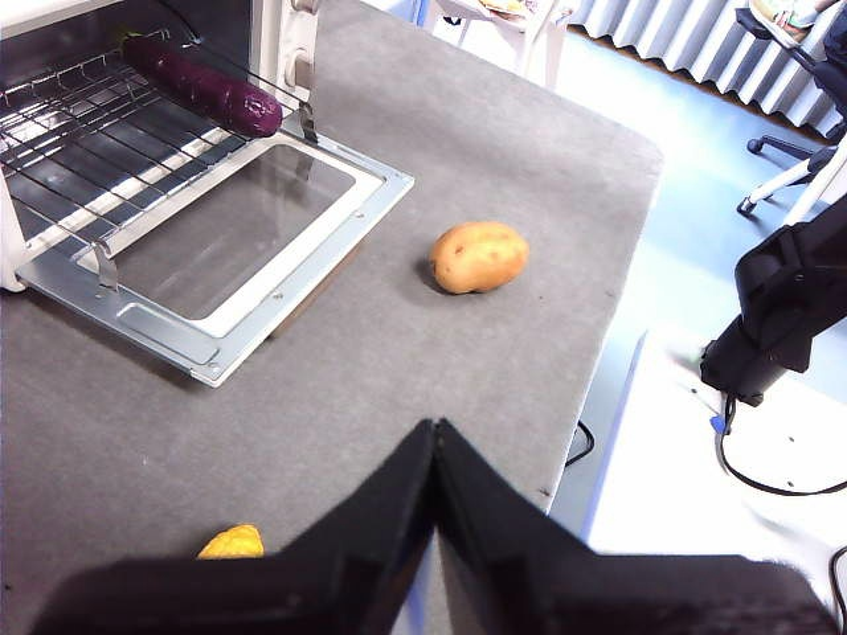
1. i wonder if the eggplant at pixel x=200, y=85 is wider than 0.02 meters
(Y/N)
Y.
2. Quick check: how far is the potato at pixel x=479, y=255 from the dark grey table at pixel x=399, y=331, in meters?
~0.096 meters.
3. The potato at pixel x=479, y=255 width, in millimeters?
~61 millimeters.
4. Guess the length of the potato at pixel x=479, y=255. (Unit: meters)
~0.090 meters.
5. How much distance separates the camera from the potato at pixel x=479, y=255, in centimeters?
~52.0 centimeters.
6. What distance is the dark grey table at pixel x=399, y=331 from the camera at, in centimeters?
~50.6 centimeters.
